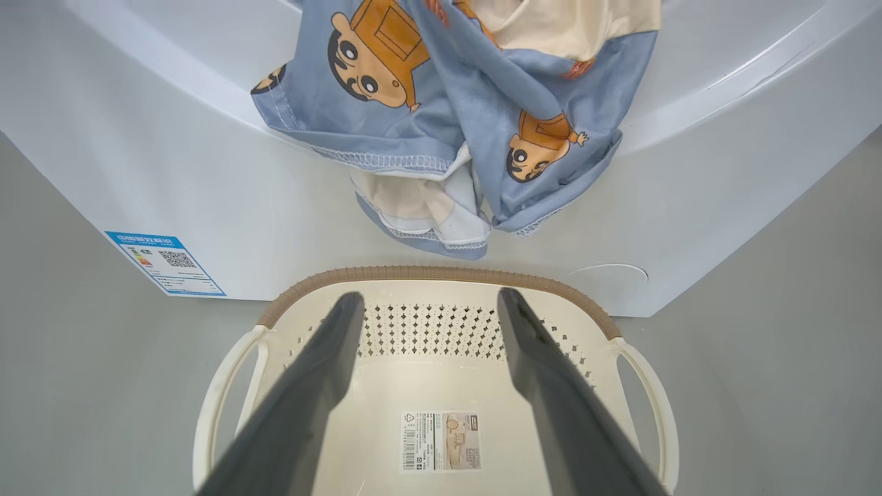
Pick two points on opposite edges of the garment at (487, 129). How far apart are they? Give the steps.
Physical size ~ 17.4 cm
Edges: (278, 129), (617, 129)
Apparent size = 617 - 278 = 339 px
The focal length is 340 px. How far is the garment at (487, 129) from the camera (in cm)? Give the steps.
Depth = focal length * physical size / apparent size = 340 * 17.4 / 339 = 17.5 cm
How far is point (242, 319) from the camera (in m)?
0.386
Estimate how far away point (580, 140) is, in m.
0.173
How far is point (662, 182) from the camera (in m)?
0.245
